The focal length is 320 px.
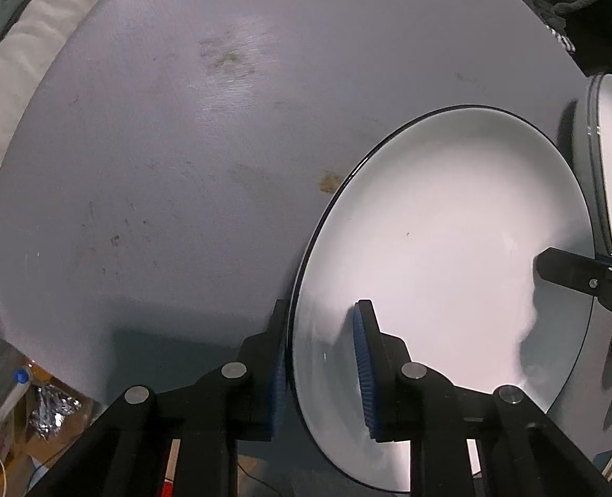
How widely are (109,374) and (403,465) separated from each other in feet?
0.450

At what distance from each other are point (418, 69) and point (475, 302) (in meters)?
0.125

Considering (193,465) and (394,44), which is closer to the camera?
(193,465)

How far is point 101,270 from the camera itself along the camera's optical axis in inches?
4.65

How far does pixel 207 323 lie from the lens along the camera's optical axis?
13.3 centimetres

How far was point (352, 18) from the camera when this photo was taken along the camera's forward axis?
0.438 ft

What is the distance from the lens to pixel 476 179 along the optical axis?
0.130 m

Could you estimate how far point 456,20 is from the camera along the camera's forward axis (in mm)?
149

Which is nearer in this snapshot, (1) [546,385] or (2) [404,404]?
(2) [404,404]

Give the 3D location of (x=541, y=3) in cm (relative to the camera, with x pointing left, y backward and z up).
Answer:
(-51.3, -40.4, 52.8)

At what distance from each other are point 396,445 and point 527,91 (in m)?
0.235

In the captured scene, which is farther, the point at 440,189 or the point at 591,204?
the point at 591,204

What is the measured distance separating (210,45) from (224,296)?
0.366 feet

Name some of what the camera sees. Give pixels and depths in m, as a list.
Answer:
- grey bench [218,108]: 0.124 m

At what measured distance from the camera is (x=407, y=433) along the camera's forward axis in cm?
6.6

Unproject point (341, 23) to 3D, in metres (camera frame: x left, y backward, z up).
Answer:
(-0.017, -0.132, 0.112)

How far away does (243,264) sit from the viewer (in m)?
0.134

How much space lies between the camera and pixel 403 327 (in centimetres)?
13.3
